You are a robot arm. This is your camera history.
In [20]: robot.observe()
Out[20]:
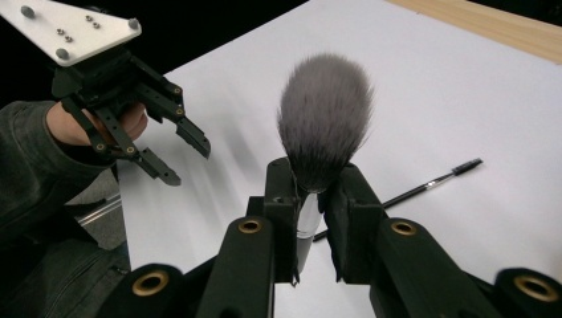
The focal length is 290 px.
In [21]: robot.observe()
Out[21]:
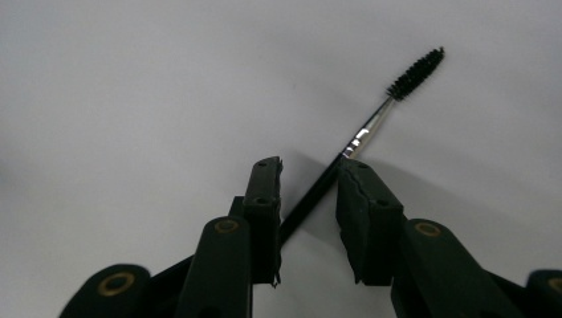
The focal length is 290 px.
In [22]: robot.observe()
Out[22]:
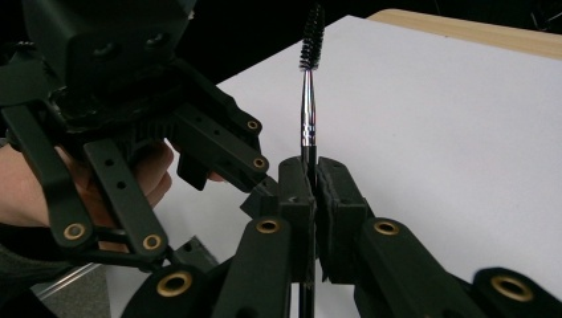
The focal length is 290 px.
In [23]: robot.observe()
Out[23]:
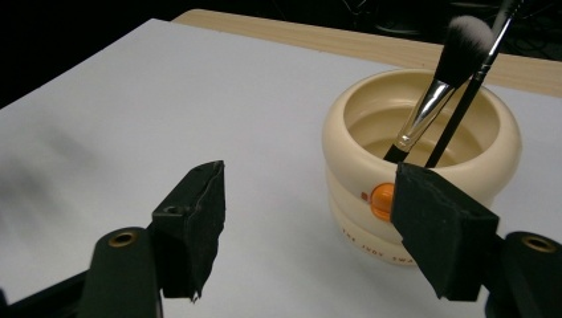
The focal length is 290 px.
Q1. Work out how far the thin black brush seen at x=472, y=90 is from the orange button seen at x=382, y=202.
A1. About 8 cm apart.

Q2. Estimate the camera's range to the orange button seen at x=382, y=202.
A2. Close to 14 cm.

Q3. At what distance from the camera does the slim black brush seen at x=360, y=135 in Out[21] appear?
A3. Close to 12 cm.

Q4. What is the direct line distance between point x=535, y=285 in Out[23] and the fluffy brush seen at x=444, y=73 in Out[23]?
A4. Around 14 cm.

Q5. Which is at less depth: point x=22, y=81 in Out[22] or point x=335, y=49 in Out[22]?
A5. Pretty sure it's point x=22, y=81 in Out[22].

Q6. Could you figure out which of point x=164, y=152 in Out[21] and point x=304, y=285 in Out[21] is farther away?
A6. Point x=164, y=152 in Out[21], it's more distant.

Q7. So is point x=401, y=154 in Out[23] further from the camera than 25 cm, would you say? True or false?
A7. false

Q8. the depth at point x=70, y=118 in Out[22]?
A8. Close to 11 cm.

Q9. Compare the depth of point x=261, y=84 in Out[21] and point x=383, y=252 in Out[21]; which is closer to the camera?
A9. It looks like point x=383, y=252 in Out[21] is nearer.

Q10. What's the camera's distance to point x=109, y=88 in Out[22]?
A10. About 12 cm from the camera.

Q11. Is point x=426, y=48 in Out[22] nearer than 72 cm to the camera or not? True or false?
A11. true

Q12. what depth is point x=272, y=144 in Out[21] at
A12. About 12 cm.

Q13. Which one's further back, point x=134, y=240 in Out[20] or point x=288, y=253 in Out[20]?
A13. Looks like point x=134, y=240 in Out[20].

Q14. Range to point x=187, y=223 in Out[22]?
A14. 28 cm from the camera.

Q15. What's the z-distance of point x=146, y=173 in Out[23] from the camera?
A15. The depth is 31 cm.

